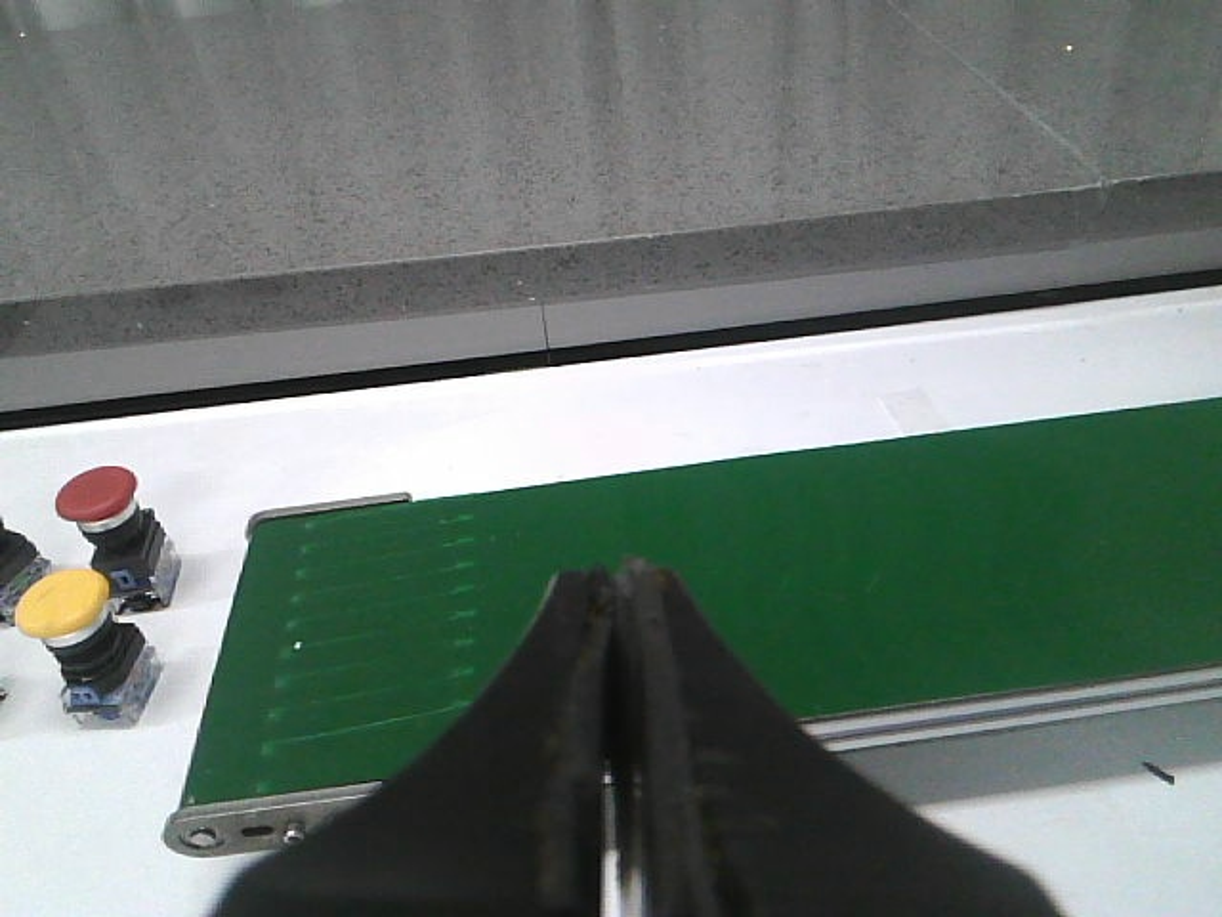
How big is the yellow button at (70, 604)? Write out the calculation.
Real size ≈ 3.6 cm
Endpoints: (18, 604), (104, 604)
Apparent size = 104 - 18 = 86 px
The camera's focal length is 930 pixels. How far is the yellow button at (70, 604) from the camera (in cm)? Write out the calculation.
Depth = focal length * real size / apparent size = 930 * 3.6 / 86 = 38.9 cm
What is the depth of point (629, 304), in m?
0.643
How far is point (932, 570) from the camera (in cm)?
40.6
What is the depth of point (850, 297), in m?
0.661
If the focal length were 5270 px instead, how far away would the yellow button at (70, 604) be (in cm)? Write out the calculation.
Depth = focal length * real size / apparent size = 5270 * 3.6 / 86 = 220.6 cm
